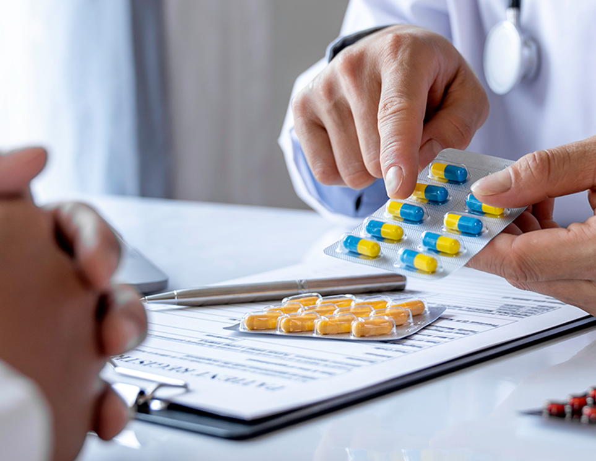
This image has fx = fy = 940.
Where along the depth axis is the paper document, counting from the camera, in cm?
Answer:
Approximately 39.9 centimetres
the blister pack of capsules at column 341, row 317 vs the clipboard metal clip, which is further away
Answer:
The blister pack of capsules
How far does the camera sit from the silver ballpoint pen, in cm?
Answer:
Approximately 50.4 centimetres
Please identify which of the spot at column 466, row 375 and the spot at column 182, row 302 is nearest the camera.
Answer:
The spot at column 466, row 375
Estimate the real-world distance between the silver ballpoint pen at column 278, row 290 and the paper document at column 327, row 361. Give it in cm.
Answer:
Approximately 11.0 centimetres
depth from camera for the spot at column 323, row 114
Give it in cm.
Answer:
Approximately 61.5 centimetres
